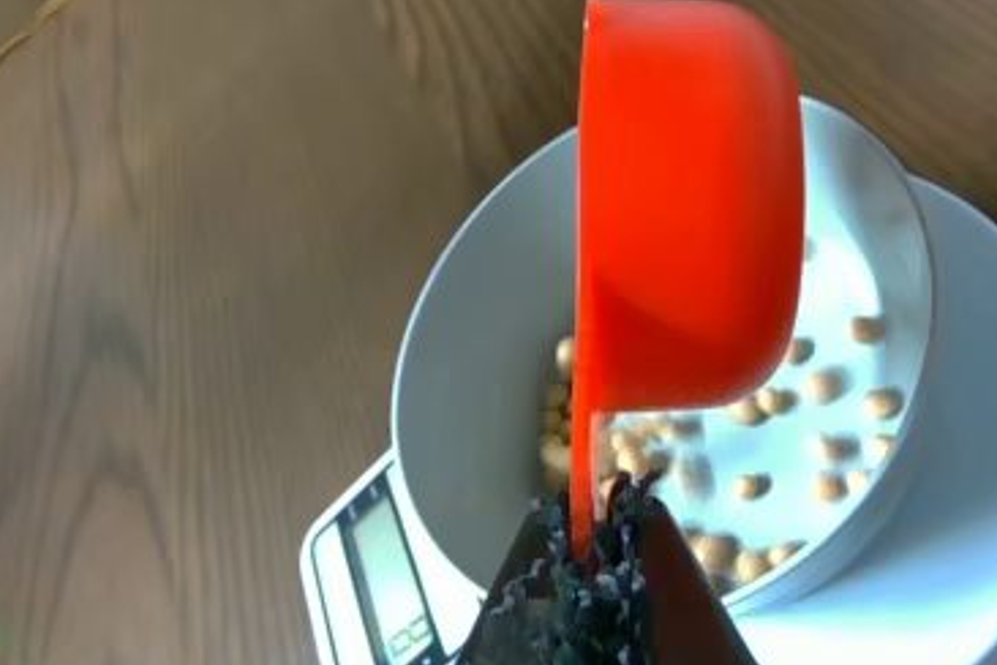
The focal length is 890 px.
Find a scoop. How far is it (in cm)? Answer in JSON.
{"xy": [693, 132], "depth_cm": 11.2}
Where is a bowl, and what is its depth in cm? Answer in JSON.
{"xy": [491, 317], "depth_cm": 22.1}
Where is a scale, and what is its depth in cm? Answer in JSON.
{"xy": [952, 614], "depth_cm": 16.4}
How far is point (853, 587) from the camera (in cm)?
17.4
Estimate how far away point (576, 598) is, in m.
0.077
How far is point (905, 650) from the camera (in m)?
0.165
